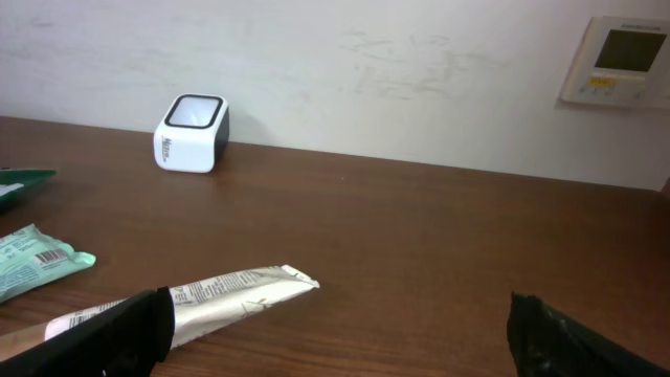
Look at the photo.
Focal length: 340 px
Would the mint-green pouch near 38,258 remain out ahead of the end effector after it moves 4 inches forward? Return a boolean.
true
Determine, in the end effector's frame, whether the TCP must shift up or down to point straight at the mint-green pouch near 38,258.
Shift down.
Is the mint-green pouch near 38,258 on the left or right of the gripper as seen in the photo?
Left, that's it.
